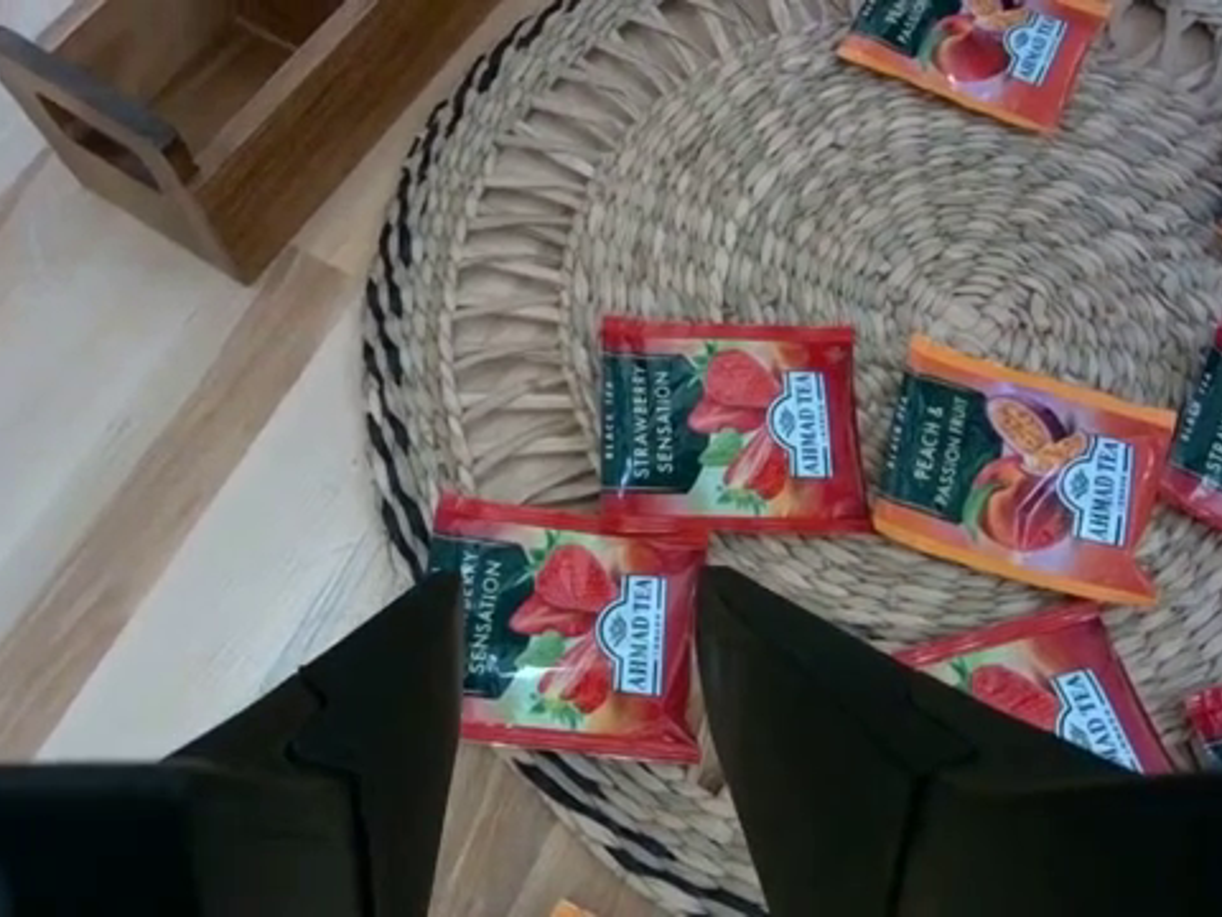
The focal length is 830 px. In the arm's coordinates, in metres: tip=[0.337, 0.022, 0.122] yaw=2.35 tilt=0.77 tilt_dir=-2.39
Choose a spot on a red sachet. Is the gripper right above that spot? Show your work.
Red sachet: at (568, 668)
Where the gripper would land: (539, 719)
Gap right in the image ≈ 0.008 m
Gap up in the image ≈ 0.013 m
Image right, in the arm's axes = (cos(yaw), sin(yaw)) = (cos(2.35), sin(2.35)) = (-0.703, 0.711)
Image up, in the arm's axes = (-sin(yaw), cos(yaw)) = (-0.711, -0.703)
Move = gap right × image right + gap up × image up = 0.008 × (-0.703, 0.711) + 0.013 × (-0.711, -0.703) = (-0.015, -0.003) m
Goal = tip + move = (0.337, 0.022) + (-0.015, -0.003) = (0.322, 0.019) m
Length of the move = √((-0.015)² + (-0.003)²) = 0.015 m
Lined up (within 0.02 m)? 0.015 < 0.02, so yes
